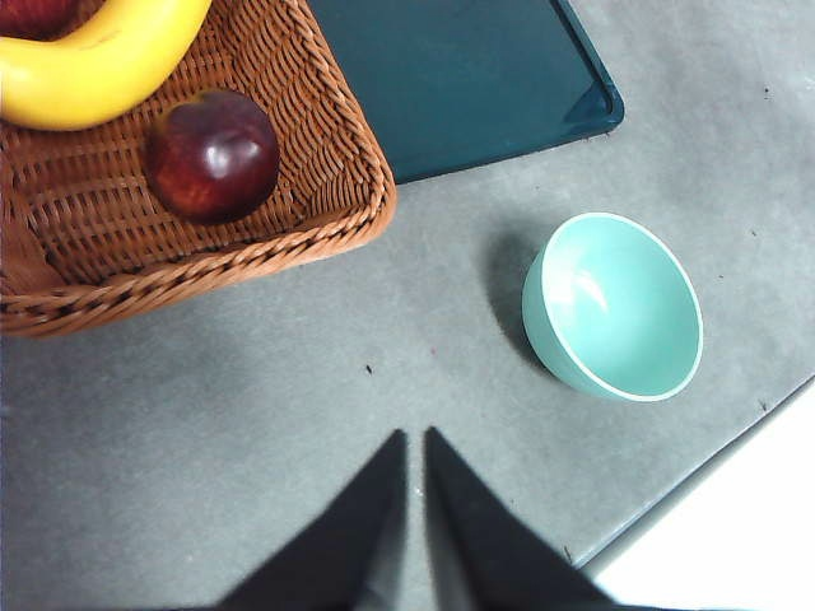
<question>Relative move from jaws to the yellow banana at x=96, y=56? Roughly is fine.</question>
<answer>15 centimetres left / 9 centimetres up / 19 centimetres forward</answer>
